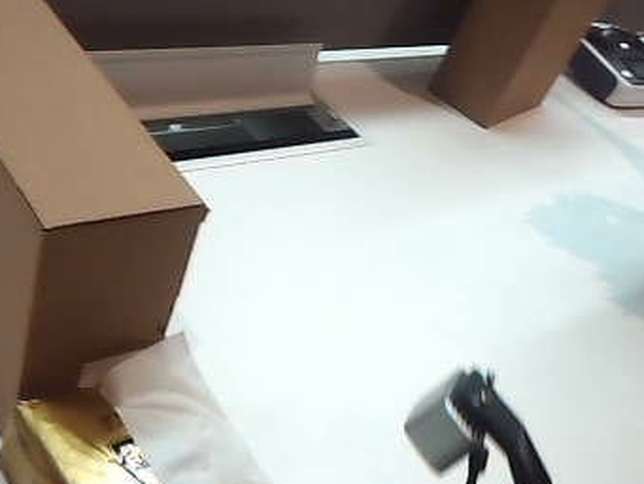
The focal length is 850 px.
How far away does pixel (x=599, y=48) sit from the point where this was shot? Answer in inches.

53.7 inches.

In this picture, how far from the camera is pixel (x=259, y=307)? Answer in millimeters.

671 millimeters.

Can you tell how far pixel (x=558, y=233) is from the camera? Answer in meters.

0.952 meters.

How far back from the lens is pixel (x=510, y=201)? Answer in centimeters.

97.0 centimeters.

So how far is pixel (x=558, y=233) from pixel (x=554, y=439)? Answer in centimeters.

32.6 centimeters.

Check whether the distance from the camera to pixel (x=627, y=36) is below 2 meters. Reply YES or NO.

YES.

